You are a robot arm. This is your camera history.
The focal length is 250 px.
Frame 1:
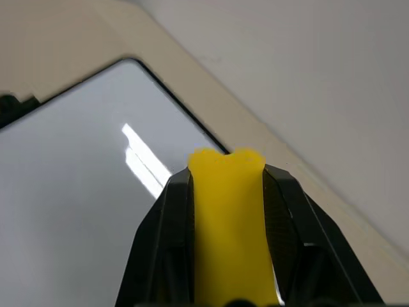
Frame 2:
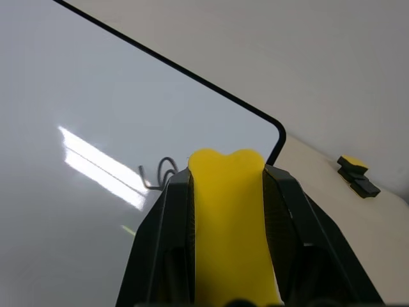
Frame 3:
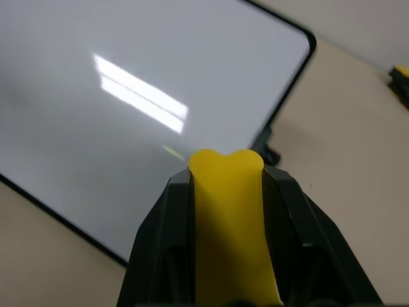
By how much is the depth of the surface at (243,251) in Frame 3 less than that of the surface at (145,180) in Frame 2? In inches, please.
2.8 inches
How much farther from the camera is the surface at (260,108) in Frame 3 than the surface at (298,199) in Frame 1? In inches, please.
4.0 inches
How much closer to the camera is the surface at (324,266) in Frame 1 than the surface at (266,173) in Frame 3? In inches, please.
1.0 inches
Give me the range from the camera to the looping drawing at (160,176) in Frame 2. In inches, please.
6.2 inches
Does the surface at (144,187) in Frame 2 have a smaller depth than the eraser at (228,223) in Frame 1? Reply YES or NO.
NO
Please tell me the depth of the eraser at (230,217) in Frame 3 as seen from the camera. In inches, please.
3.5 inches
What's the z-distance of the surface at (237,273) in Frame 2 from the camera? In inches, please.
3.3 inches
